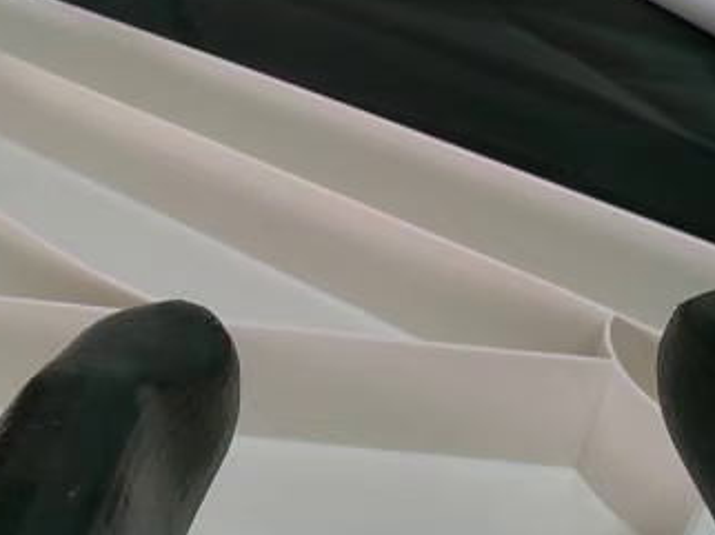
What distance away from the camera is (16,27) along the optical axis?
1.128ft

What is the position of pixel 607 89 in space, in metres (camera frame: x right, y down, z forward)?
(0.117, -0.083, 0.418)

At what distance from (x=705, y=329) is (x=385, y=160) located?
19.3cm

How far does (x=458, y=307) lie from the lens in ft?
0.77

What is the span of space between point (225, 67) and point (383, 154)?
66 millimetres

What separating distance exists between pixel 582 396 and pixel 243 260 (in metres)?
0.11

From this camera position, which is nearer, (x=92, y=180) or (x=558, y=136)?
(x=92, y=180)

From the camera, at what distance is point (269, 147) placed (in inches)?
11.80

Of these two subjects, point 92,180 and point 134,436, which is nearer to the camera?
point 134,436

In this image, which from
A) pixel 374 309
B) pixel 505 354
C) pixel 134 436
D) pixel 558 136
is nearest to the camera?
pixel 134 436

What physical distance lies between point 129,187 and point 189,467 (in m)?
0.22

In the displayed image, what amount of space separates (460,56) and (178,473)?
384 millimetres

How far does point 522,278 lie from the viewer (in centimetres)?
22.5

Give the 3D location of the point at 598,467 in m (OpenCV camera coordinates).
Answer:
(0.053, 0.044, 0.198)

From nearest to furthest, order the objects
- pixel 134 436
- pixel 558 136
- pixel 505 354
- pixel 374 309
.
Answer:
1. pixel 134 436
2. pixel 505 354
3. pixel 374 309
4. pixel 558 136

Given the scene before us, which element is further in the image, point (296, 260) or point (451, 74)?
point (451, 74)

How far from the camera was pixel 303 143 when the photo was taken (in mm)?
293

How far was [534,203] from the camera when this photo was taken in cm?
25.7

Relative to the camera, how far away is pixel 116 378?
0.07 m

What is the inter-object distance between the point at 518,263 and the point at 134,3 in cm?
27.0

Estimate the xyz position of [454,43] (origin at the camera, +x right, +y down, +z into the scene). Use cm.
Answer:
(4.9, -11.3, 45.3)

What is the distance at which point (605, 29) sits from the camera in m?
0.50

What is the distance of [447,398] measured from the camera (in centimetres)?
20.3
